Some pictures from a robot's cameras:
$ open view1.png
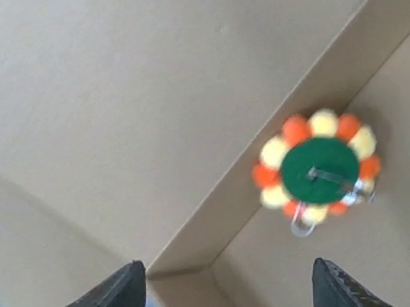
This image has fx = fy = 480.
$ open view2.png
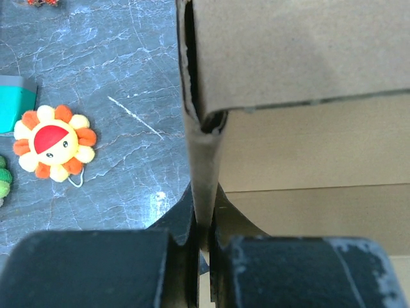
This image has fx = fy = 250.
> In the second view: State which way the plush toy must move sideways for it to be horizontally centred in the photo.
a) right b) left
a
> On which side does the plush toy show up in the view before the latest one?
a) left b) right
b
